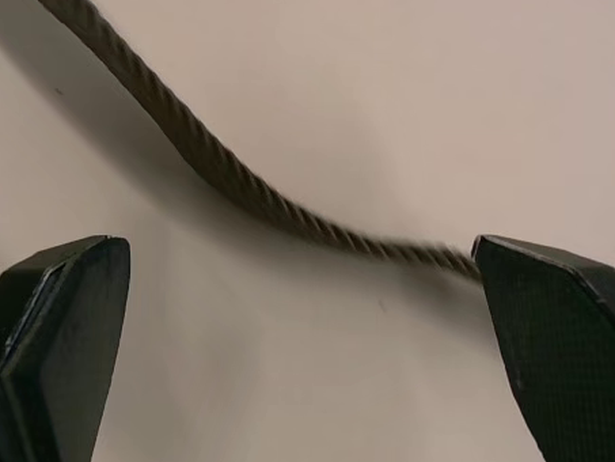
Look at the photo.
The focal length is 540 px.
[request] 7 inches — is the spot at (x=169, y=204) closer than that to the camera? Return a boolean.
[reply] True
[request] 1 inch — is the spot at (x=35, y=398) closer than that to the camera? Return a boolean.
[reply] False
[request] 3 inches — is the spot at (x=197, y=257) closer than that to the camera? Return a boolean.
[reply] False
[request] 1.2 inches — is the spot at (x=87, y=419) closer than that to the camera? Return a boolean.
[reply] False
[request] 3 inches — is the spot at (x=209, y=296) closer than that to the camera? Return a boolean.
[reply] False
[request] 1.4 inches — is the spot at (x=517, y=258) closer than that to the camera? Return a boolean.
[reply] False
